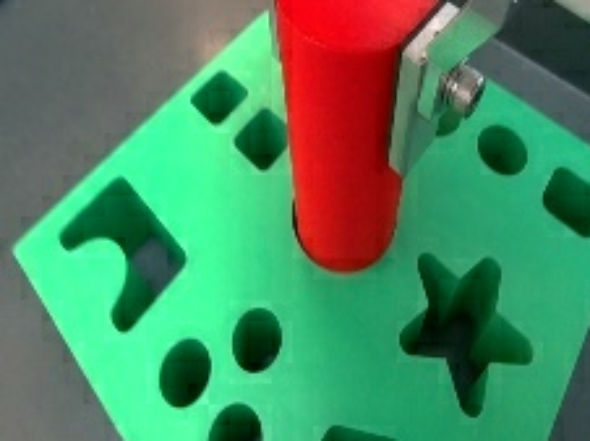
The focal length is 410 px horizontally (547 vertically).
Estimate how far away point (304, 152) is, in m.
0.14
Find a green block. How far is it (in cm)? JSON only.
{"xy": [236, 369], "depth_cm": 17.2}
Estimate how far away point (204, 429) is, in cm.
16.1
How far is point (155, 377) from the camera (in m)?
0.17
